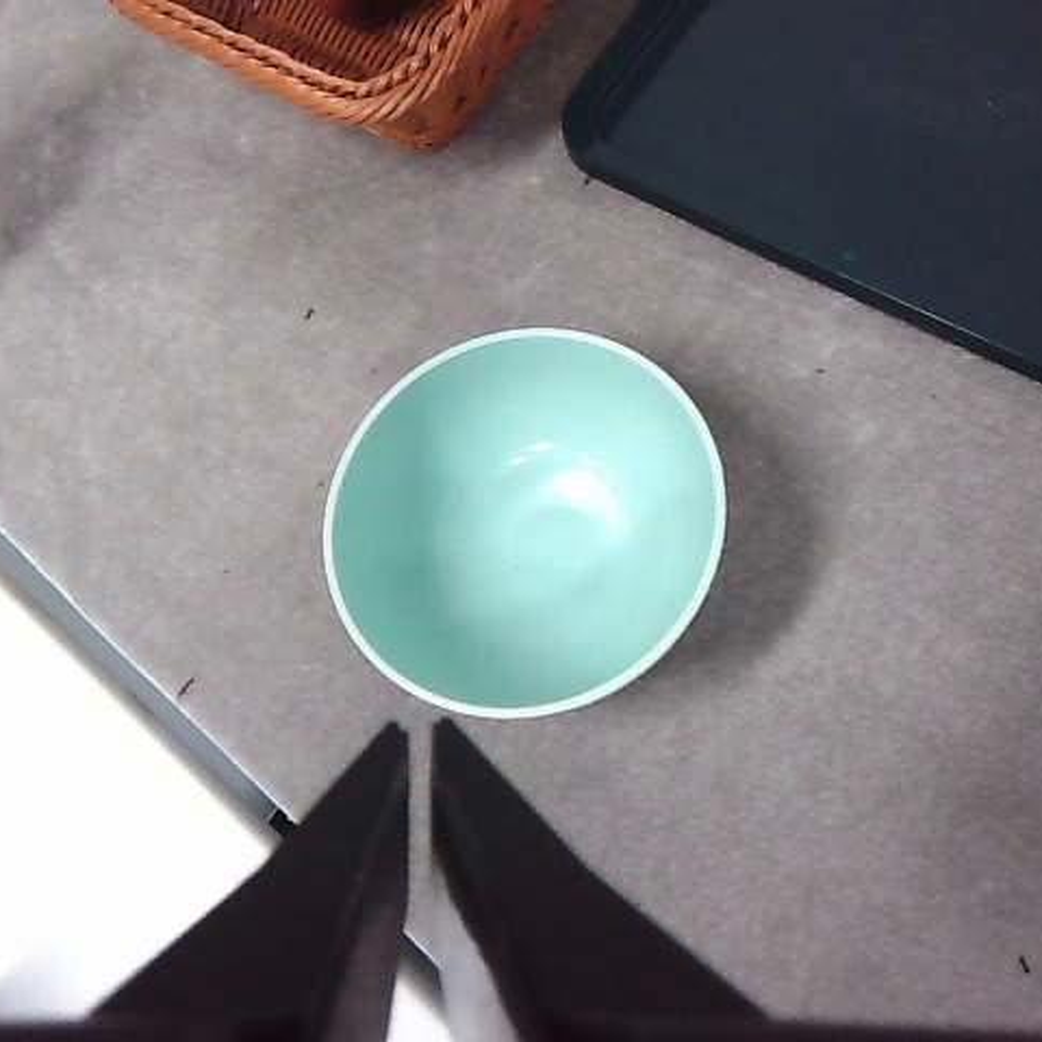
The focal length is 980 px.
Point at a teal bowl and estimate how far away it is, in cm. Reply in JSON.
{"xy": [526, 519], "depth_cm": 34.2}
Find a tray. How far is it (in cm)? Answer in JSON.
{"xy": [875, 163], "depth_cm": 33.7}
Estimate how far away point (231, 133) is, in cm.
45.2
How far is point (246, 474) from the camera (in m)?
0.39
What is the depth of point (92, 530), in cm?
40.5
